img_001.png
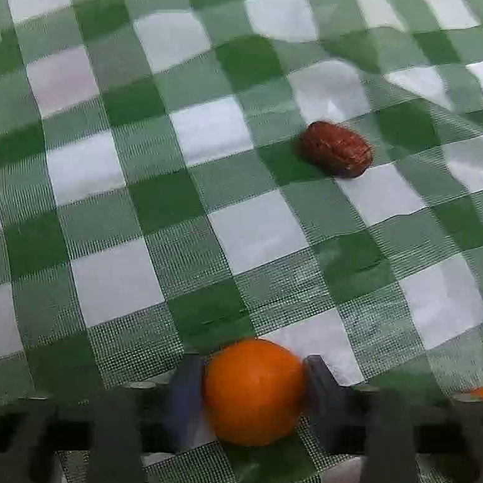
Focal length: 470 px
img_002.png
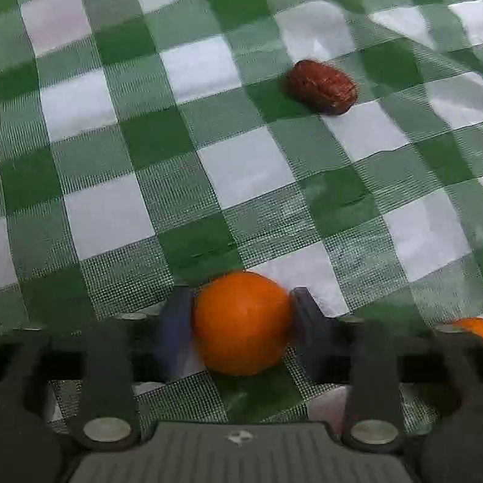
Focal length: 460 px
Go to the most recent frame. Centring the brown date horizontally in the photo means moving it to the left.
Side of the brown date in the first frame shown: right.
